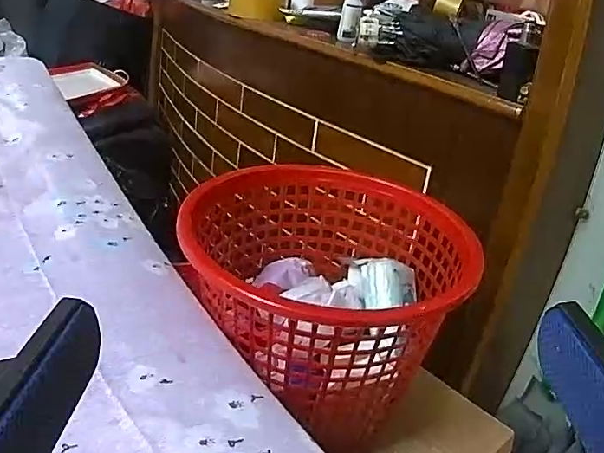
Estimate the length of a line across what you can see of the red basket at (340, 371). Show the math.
Real span ≈ 19.6 cm
Edges: (188, 196), (424, 355)
Span in the image = √((424 − 188)² + (355 − 196)²) = 285 px
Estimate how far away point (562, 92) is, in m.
0.52
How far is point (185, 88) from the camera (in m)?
1.17
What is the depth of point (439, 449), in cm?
38.8
